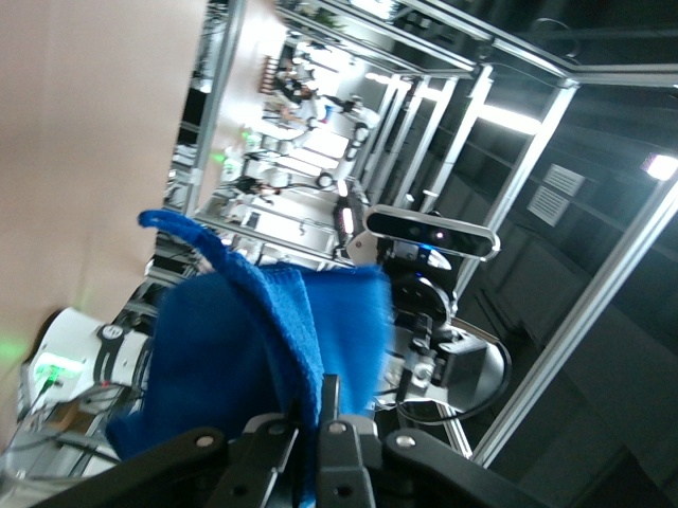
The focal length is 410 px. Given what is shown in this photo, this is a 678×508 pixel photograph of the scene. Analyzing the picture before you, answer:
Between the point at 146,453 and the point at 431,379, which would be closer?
the point at 146,453

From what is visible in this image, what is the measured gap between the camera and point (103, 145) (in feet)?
2.64

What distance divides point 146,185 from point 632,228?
120.5cm

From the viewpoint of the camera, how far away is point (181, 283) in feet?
0.71

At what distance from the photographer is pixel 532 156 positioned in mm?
1361

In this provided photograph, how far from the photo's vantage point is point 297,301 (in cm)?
17.9

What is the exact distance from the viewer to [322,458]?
9.9 centimetres

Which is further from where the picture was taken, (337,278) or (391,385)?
(391,385)

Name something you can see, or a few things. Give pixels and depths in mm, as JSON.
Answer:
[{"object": "towel", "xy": [232, 360], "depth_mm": 187}]

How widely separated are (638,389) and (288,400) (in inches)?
101.67

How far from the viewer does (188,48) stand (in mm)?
1118

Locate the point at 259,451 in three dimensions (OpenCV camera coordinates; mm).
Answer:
(-21, 50, 105)

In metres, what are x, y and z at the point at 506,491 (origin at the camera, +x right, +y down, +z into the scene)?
(0.037, 0.052, 0.091)

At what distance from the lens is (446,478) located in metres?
0.09

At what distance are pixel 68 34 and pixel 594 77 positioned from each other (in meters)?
1.23

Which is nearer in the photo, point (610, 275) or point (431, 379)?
point (431, 379)

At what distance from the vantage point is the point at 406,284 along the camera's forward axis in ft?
1.25

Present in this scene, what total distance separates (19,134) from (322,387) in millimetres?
631
